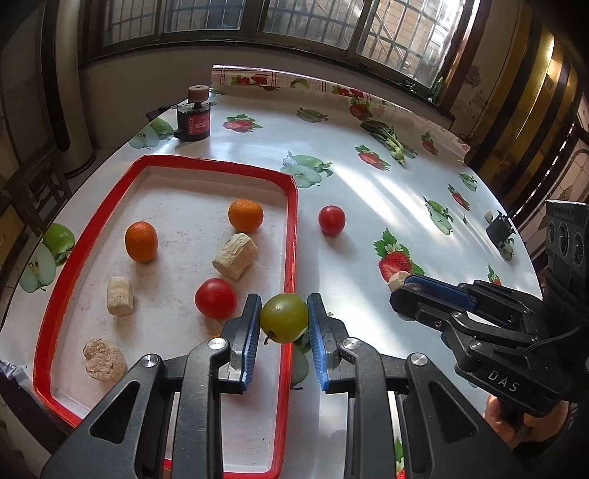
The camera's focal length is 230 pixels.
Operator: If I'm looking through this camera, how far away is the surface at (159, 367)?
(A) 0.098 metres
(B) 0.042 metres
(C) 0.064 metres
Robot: C
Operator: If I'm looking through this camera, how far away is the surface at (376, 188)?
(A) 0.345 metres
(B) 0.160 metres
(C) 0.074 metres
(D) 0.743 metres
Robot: A
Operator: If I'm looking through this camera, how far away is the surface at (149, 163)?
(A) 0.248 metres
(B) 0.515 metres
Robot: A
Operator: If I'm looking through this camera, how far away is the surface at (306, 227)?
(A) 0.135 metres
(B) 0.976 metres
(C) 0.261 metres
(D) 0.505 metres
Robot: C
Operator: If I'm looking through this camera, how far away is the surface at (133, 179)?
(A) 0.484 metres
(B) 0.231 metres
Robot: B
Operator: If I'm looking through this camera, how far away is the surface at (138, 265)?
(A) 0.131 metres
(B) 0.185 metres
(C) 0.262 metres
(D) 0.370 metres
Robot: B
